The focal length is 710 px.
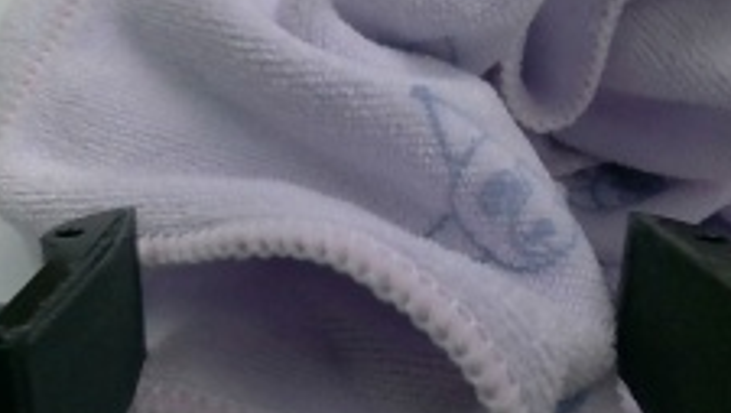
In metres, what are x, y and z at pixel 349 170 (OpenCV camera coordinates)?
(-0.002, -0.005, 0.099)

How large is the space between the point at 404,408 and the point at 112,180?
0.051 metres

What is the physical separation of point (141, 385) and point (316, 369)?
24mm

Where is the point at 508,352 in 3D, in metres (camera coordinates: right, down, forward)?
(0.016, 0.016, 0.079)

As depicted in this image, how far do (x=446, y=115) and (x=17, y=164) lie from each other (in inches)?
2.51

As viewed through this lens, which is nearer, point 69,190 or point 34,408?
point 34,408

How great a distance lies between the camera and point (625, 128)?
5.10 inches

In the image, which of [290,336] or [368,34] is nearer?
[290,336]

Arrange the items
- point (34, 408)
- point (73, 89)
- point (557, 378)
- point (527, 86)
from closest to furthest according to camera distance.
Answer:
point (34, 408)
point (557, 378)
point (73, 89)
point (527, 86)

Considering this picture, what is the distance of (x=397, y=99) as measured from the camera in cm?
10.7

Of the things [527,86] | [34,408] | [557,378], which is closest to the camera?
[34,408]

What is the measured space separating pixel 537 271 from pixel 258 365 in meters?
0.038

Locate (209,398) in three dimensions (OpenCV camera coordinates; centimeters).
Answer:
(-2.1, 2.6, 9.2)

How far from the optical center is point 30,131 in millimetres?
107

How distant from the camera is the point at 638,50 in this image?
122 mm

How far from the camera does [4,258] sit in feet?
0.535

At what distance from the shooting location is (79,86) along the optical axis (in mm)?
109

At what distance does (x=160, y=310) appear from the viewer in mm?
93

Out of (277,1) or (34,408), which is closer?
(34,408)

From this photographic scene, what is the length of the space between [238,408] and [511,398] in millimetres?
36

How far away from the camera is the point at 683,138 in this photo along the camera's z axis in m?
0.120

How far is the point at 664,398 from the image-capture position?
0.290 feet

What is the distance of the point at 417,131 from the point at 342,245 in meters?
0.032
